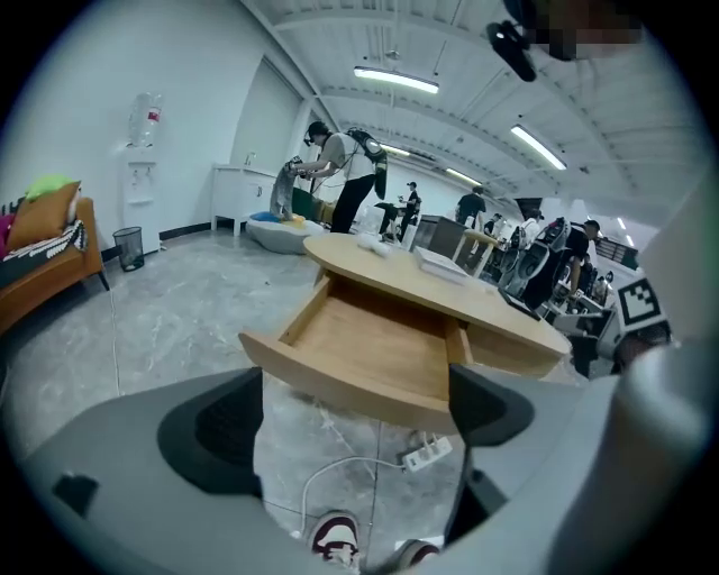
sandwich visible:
nope
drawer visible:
yep
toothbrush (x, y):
not in this picture
